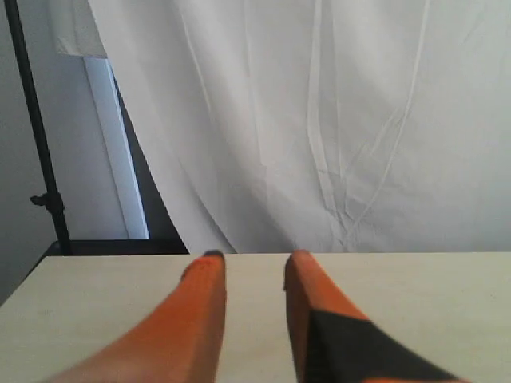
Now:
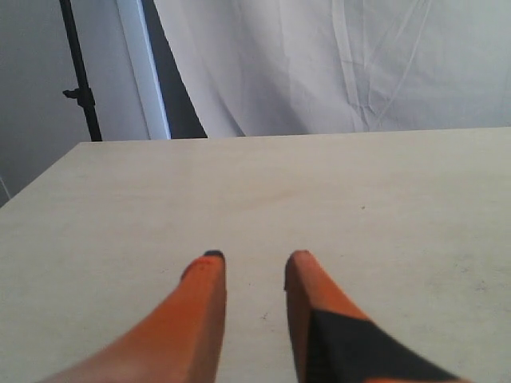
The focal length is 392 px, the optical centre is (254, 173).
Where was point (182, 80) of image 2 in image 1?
[157, 186]
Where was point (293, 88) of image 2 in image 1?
[270, 194]
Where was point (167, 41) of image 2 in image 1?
[141, 149]
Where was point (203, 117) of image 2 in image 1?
[178, 219]
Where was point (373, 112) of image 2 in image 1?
[350, 217]
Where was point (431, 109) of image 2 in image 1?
[407, 217]
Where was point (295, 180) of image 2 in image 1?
[270, 328]
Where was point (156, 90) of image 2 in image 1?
[132, 175]
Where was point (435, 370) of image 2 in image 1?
on the gripper
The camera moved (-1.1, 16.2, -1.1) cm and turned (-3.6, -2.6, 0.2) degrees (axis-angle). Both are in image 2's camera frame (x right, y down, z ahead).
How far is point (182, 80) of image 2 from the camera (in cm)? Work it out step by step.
Same point in image 1: (157, 186)
Lens distortion: small
With the camera's turn undone = (157, 186) rotated by (3.6, 2.6, -0.2) degrees = (176, 162)
Shift in y = 162 - 80 = 82 px
Pixels from centre = 162 - 173 = -11 px
Depth = (focal length * move down - pixels from centre * move ahead) / shift = (392 * 16.2 - (-11) * (-1.1)) / 82 = (6350.4 - 12.1) / 82 = 6338.3 / 82 = 77.3 cm
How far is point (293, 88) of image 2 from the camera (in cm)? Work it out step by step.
Same point in image 1: (270, 194)
Lens distortion: small
With the camera's turn undone = (270, 194) rotated by (3.6, 2.6, -0.2) degrees = (288, 169)
Shift in y = 169 - 88 = 81 px
Pixels from centre = 169 - 173 = -4 px
Depth = (focal length * move down - pixels from centre * move ahead) / shift = (392 * 16.2 - (-4) * (-1.1)) / 81 = (6350.4 - 4.4) / 81 = 6346 / 81 = 78.3 cm
